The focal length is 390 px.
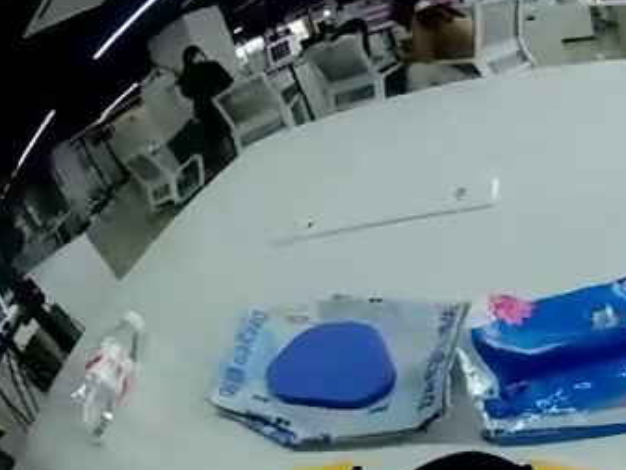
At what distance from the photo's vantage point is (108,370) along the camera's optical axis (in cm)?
40.8

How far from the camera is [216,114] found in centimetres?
294.9

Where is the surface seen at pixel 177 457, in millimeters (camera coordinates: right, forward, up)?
(-135, 296, -186)

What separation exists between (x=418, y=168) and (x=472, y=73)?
1918 millimetres

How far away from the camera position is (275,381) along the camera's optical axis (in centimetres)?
29.5

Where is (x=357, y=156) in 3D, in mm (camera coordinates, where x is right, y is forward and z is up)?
(72, 668, 135)

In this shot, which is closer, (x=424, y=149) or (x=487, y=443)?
(x=487, y=443)

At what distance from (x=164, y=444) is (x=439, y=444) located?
262mm

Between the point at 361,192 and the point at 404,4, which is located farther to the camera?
the point at 404,4

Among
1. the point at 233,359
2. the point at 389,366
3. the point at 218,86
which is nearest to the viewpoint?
the point at 389,366

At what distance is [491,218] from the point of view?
354 mm

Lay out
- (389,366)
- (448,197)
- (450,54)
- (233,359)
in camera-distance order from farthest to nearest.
(450,54) > (448,197) > (233,359) > (389,366)

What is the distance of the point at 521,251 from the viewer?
0.298 m

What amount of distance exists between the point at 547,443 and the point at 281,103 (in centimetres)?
290.0

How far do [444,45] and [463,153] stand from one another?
198.6 centimetres

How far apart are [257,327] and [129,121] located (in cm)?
550.7

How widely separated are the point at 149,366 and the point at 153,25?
582.9 centimetres

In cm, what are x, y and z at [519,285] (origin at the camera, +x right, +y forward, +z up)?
(15.7, 26.9, -3.7)

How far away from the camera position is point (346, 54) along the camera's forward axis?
2.485 m

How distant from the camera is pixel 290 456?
9.67 inches

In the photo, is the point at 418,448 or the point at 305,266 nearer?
the point at 418,448

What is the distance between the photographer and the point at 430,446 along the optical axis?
20.1 cm

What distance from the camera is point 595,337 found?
16.9 cm
